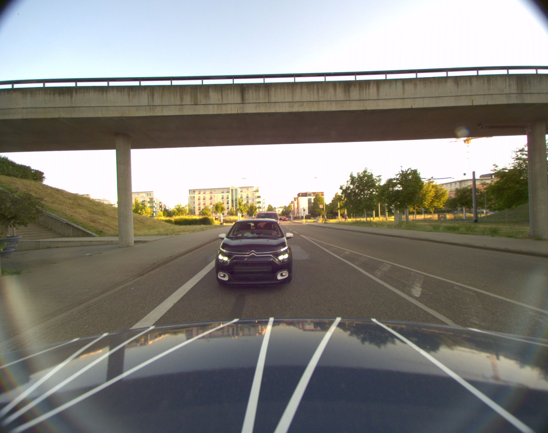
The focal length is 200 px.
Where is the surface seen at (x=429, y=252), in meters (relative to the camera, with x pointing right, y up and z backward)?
(6.61, -1.53, -8.49)

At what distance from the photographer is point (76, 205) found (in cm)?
1910

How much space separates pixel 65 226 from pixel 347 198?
1147 inches

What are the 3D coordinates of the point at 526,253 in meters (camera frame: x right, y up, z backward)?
(9.54, -1.41, -7.58)

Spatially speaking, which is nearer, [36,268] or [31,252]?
[36,268]

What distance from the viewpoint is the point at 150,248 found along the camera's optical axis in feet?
32.3

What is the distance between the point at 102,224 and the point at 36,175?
10.3m

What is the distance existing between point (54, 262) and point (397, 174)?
986 inches

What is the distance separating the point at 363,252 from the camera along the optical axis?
8.63m

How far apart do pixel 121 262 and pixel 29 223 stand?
230 inches

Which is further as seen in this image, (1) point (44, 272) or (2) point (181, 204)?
(2) point (181, 204)

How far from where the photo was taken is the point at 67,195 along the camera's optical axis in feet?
67.1

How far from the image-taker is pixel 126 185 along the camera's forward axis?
31.6 feet

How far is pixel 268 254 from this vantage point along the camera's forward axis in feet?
13.3

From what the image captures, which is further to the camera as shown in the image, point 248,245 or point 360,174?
point 360,174

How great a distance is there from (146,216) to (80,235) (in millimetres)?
15768

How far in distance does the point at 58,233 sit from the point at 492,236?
92.2 ft

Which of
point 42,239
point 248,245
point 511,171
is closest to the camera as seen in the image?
point 248,245

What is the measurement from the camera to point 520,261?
6867mm

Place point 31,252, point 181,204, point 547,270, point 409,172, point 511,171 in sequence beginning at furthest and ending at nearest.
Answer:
1. point 181,204
2. point 511,171
3. point 409,172
4. point 31,252
5. point 547,270

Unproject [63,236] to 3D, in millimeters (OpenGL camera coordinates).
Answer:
(-15257, -1427, -14206)

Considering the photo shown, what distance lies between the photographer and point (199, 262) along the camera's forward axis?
23.6 ft

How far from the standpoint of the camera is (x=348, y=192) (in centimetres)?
2780
